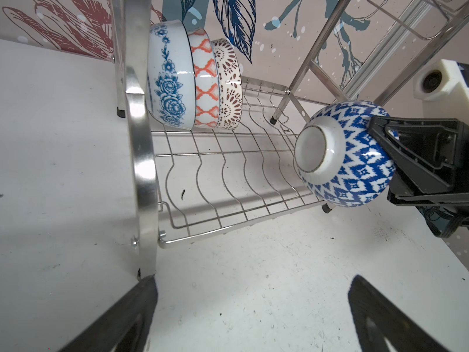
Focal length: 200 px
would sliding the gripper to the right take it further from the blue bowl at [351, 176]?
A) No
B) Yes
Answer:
A
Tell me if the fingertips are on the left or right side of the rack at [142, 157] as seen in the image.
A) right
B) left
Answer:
A
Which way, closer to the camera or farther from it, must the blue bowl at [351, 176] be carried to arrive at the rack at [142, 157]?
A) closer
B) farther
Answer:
A
